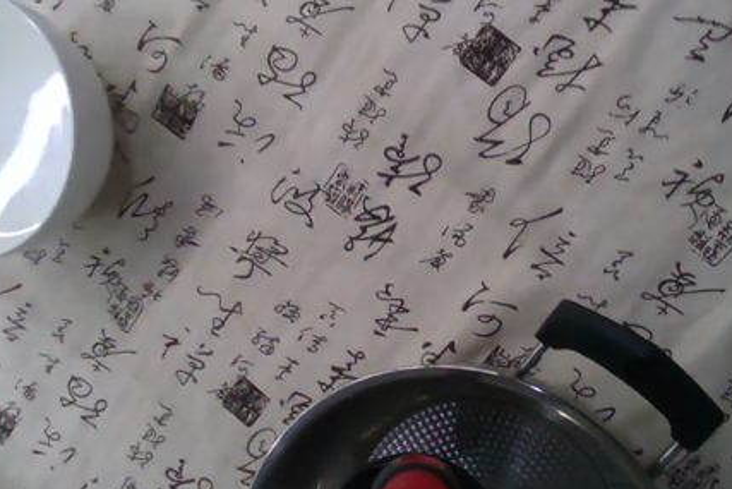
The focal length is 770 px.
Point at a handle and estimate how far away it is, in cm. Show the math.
Position in the image: (578, 332)
Edge pixels: (553, 312), (715, 429)
Apparent span = √((715 - 553)² + (429 - 312)²) = 200 px
Actual span ≈ 10.3 cm
Distance = focal length × actual span / apparent span = 770 × 10.3 / 200 = 39.7 cm
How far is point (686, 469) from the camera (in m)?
0.513
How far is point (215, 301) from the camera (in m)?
0.588
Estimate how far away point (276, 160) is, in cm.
55.8
